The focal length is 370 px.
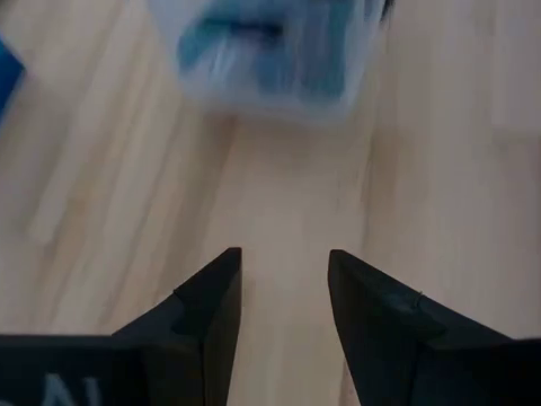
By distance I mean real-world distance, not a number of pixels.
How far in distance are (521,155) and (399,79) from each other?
0.112 m

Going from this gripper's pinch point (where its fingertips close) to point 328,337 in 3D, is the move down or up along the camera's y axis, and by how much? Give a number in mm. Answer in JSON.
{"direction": "down", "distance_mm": 71}

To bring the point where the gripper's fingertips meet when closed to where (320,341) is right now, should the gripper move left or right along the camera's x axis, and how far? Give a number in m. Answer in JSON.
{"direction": "right", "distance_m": 0.027}

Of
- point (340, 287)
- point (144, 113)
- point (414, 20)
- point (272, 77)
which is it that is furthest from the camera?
point (414, 20)

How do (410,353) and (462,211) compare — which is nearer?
(410,353)

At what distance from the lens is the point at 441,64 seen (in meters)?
0.319

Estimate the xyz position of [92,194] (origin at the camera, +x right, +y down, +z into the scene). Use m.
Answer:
(-0.141, -0.007, 0.284)

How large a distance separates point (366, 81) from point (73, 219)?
10.43 inches

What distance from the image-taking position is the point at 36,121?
1.010 feet

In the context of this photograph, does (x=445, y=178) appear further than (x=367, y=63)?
No

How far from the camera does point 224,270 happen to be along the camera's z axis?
88 mm

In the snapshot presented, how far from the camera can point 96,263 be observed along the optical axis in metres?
0.266

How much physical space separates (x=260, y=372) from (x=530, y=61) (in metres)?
0.337

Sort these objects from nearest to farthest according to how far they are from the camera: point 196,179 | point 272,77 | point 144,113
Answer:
point 272,77 → point 196,179 → point 144,113

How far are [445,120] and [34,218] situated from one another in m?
0.338

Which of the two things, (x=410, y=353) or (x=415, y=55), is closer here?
(x=410, y=353)

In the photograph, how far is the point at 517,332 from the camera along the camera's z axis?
24.7 centimetres

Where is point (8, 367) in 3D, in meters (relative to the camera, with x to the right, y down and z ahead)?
(-0.024, 0.015, 0.033)

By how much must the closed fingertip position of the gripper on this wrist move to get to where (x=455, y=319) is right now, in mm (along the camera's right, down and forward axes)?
(27, 1, -43)

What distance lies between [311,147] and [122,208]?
157 millimetres

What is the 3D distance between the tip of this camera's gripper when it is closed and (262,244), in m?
0.161

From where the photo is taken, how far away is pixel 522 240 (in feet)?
0.878

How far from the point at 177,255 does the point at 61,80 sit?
0.199 metres

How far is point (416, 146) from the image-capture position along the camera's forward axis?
0.294m

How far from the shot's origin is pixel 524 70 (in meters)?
0.316

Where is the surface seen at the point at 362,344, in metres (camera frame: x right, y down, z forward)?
(0.021, 0.032, 0.084)

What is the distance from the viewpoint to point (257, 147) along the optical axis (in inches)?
11.64
